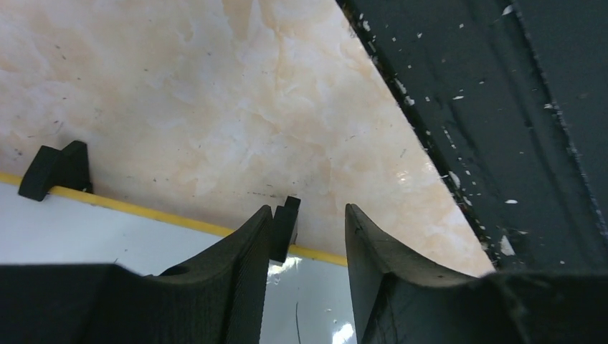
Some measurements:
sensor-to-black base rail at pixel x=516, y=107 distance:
16.6 cm
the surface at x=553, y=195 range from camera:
18.7 cm
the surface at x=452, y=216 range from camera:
20.1 cm
